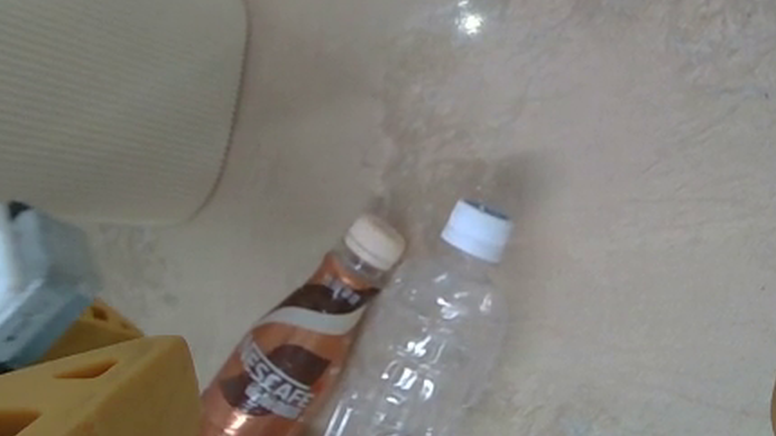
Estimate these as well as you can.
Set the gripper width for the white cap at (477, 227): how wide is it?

roughly 2.9 cm

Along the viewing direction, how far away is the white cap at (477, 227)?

33.5 cm, roughly.

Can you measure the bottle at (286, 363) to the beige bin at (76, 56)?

Around 22.9 cm.

